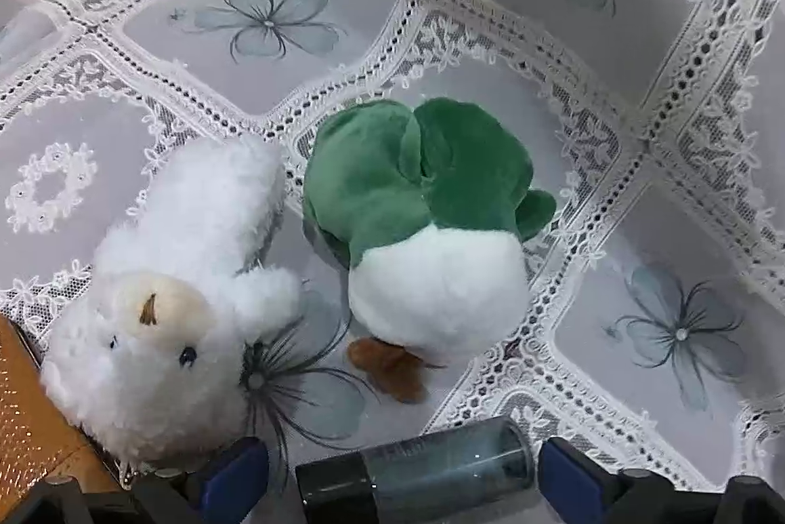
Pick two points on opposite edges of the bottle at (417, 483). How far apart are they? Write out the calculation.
True size ≈ 2.4 cm
Edges: (407, 439), (427, 520)
Size in pixels = √((427 - 407)² + (520 - 439)²) = 83 px
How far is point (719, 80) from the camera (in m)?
0.118
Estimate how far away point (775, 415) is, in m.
0.185
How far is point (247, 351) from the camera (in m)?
0.160
